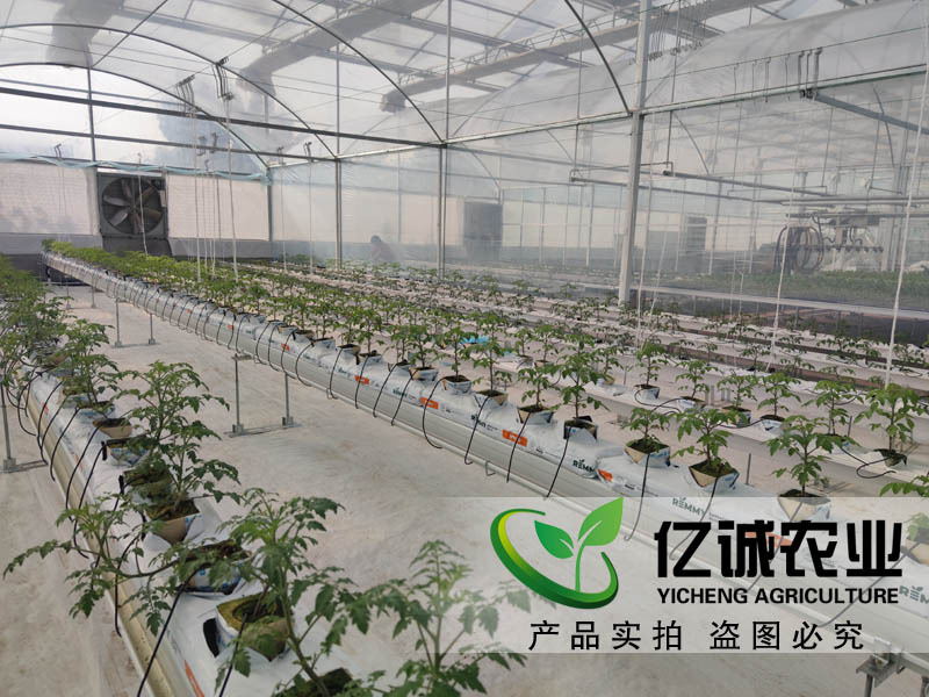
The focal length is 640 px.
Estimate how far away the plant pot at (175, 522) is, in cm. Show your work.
Opposite edges: (191, 499), (168, 544)
Physical size ≈ 11.6 cm
Size in pixels = √((191 − 168)² + (544 − 499)²) = 51 px
Depth = focal length × physical size ÷ size in pixels = 640 × 11.6 ÷ 51 = 145.6 cm
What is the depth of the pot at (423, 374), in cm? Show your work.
Opposite edges: (410, 374), (438, 374)
Physical size ≈ 13.0 cm
Size in pixels = 438 − 410 = 28 px
Depth = focal length × physical size ÷ size in pixels = 640 × 13.0 ÷ 28 = 297.1 cm
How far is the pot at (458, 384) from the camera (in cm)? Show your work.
Opposite edges: (441, 384), (472, 384)
Physical size ≈ 14.2 cm
Size in pixels = 472 − 441 = 31 px
Depth = focal length × physical size ÷ size in pixels = 640 × 14.2 ÷ 31 = 293.2 cm
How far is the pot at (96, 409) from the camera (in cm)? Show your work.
Opposite edges: (77, 412), (114, 408)
Physical size ≈ 13.5 cm
Size in pixels = √((114 − 77)² + (412 − 408)²) = 37 px
Depth = focal length × physical size ÷ size in pixels = 640 × 13.5 ÷ 37 = 233.5 cm
